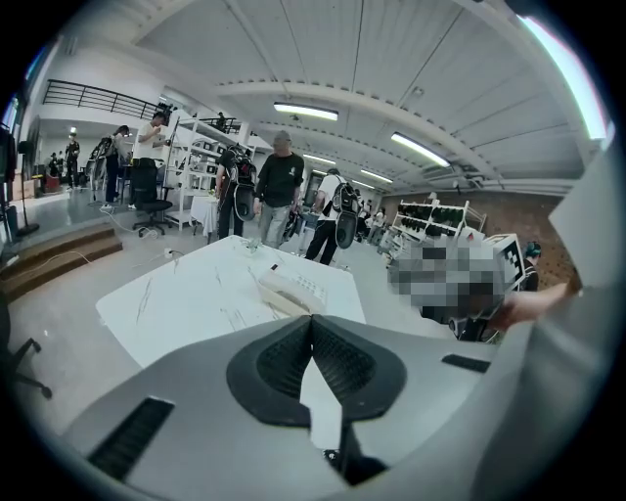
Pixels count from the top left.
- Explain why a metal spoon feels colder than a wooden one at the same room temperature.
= Metal conducts heat away from your skin faster than wood does, so it feels colder.
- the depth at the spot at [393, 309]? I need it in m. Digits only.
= 1.82
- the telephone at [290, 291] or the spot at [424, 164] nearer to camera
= telephone at [290, 291]
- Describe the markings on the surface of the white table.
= The white tabletop has several thin, dark, irregular streaks running across it.
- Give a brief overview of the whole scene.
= This is a wide fisheye view of a busy indoor workspace with a white ceiling and long strip lights. A white table stands in front of the gripper, and several people stand around the room, some wearing bulky packs on their backs. Shelving units and an office chair can be seen further back.
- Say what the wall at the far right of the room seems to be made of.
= The brownish wall at the far right seems to be made of brick.
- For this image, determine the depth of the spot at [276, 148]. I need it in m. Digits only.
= 1.36
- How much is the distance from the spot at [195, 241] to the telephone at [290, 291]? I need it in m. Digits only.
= 2.29
